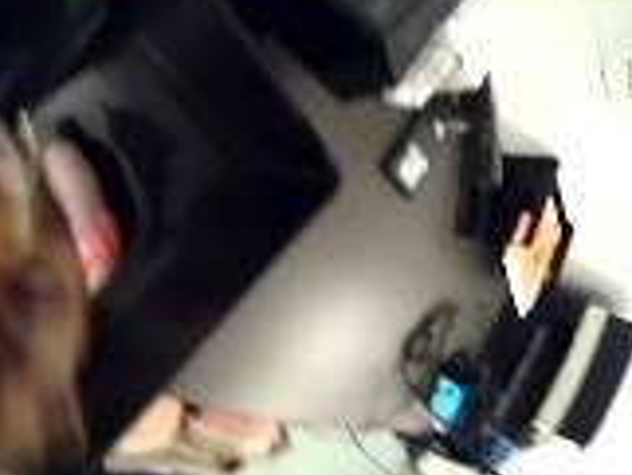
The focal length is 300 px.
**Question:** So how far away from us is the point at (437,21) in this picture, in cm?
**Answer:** It's about 19.4cm away.

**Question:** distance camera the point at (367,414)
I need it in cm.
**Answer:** Close to 54.9cm.

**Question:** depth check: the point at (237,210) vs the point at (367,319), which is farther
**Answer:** Farther: the point at (367,319)

